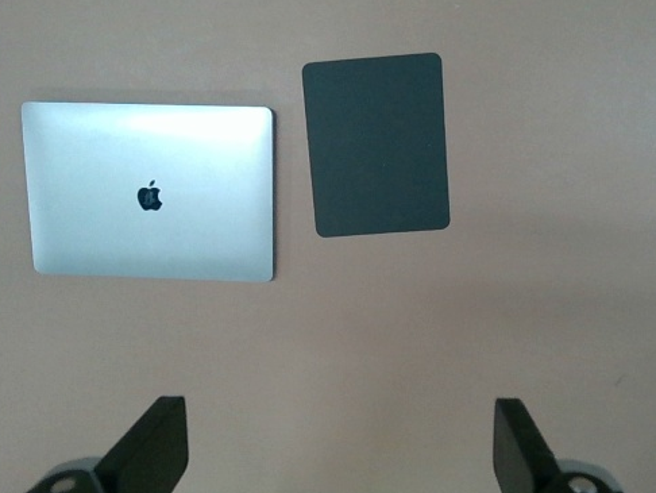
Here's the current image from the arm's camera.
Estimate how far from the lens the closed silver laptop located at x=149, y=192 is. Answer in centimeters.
65.3
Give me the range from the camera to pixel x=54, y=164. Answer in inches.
26.0
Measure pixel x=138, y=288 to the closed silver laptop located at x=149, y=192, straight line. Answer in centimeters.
12.5
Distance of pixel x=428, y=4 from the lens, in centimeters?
58.3
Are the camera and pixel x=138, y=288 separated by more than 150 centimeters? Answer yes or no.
no
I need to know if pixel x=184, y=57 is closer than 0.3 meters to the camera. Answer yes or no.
no
